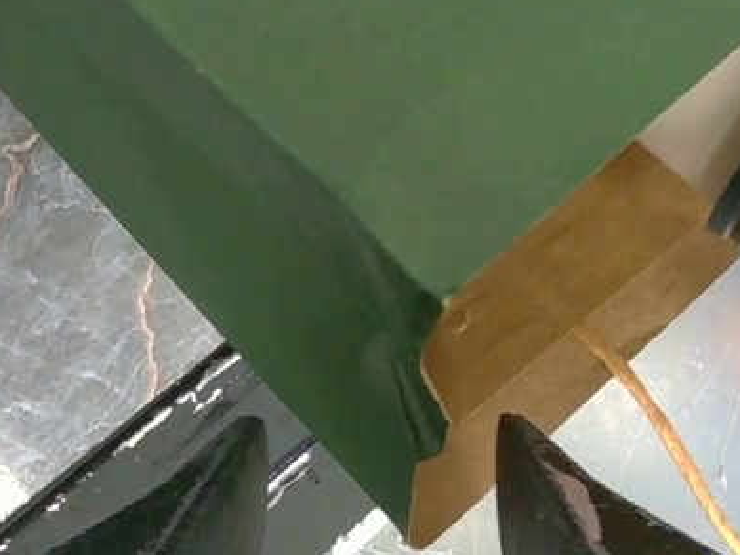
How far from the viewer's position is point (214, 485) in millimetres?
106

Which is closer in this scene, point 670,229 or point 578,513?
point 578,513

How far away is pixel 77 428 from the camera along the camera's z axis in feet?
1.089

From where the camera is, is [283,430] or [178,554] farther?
[283,430]

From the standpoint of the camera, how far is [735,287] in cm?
52.7

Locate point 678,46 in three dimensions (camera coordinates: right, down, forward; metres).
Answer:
(0.035, -0.026, 0.095)

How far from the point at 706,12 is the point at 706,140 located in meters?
0.044

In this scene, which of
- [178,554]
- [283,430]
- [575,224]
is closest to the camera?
[178,554]

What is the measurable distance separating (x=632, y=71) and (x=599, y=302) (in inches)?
4.08

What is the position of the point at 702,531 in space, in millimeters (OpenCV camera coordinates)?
(234, 178, 563)

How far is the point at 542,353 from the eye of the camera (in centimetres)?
18.5

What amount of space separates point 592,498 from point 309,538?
314 mm

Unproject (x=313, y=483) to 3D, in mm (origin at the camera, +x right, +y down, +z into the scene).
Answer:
(-27, 98, 388)

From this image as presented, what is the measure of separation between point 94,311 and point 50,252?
0.029 metres

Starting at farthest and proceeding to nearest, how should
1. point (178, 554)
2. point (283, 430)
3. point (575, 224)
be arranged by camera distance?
point (283, 430) → point (575, 224) → point (178, 554)

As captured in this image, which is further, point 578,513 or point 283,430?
point 283,430

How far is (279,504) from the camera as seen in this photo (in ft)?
1.246

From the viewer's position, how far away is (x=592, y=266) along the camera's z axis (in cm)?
19.3

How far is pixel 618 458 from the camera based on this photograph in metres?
0.501

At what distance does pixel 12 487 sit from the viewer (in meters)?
0.323

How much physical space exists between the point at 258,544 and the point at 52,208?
0.704 feet

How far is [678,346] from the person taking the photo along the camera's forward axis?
50.7cm

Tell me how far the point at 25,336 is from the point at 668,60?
0.280 metres
